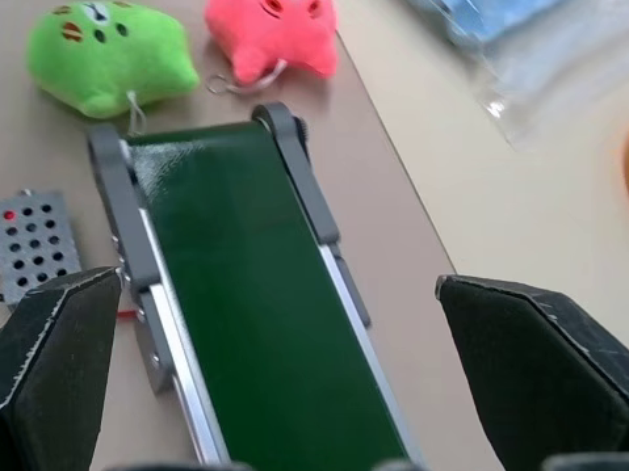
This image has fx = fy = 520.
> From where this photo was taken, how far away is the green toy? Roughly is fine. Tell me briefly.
12 in.
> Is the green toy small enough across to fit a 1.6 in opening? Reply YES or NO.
NO.
